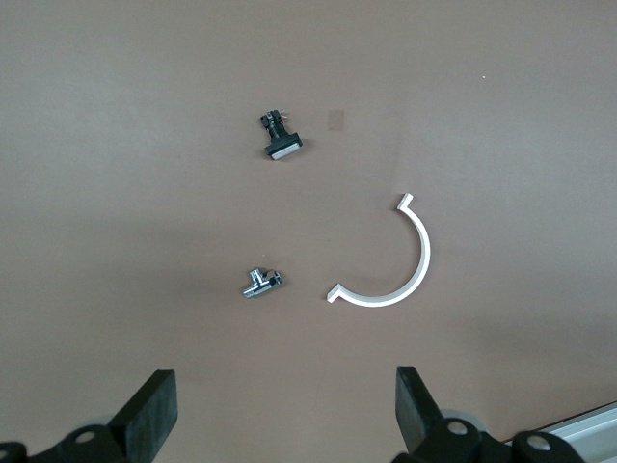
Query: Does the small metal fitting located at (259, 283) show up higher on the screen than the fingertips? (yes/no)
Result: Yes.
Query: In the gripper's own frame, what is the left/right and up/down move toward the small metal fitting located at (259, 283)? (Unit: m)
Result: Left 0.066 meters, down 0.041 meters.
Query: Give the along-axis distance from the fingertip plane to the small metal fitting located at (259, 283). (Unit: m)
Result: Approx. 0.383 meters.
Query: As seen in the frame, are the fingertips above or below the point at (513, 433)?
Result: Above.
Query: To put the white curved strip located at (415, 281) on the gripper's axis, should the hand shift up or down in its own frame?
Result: Down.
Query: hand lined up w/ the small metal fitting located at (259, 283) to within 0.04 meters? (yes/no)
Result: No.
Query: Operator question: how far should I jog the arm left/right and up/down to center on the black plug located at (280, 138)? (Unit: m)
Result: Left 0.034 meters, up 0.165 meters.
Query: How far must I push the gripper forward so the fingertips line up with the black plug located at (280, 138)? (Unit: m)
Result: Approx. 0.366 meters.
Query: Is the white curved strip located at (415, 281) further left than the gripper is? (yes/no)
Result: No.
